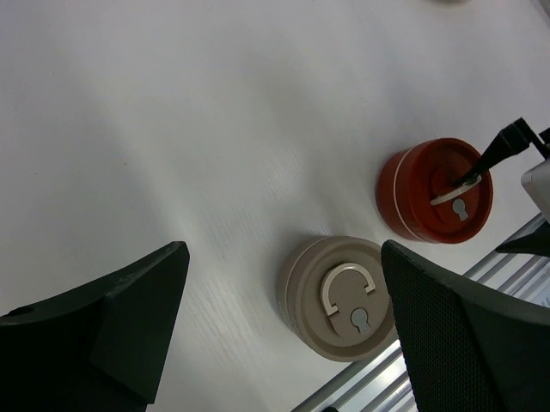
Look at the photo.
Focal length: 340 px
In terms of distance to the camera, between pixel <69, 341> and pixel <248, 308> the larger belongs to pixel <248, 308>.
Pixel <310, 80> appears at a camera distance of 37.9 cm.
Measured in 3D, the distance from pixel <388, 142> to pixel <69, 341> is 39.8 cm.
The distance separating pixel <517, 380> and pixel <248, 308> is roughly 29.7 cm.
